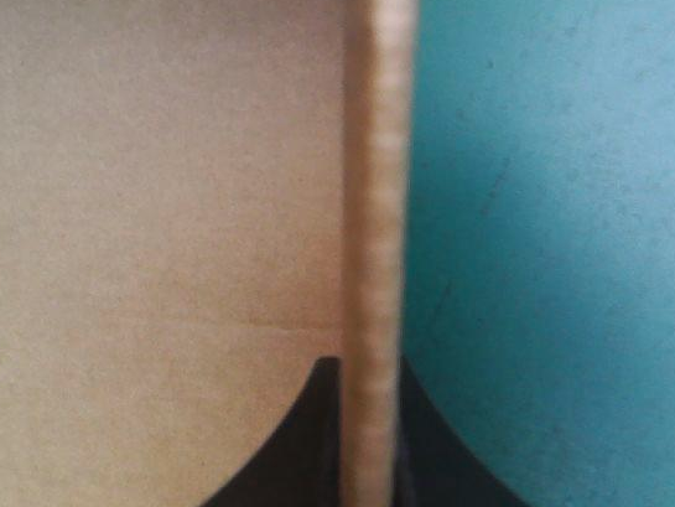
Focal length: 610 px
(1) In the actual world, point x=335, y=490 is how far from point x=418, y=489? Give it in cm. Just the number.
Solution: 1.0
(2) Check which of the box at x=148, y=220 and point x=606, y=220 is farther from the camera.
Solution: point x=606, y=220
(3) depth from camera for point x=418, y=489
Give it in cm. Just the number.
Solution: 7.6
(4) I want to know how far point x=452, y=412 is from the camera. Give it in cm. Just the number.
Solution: 24.7
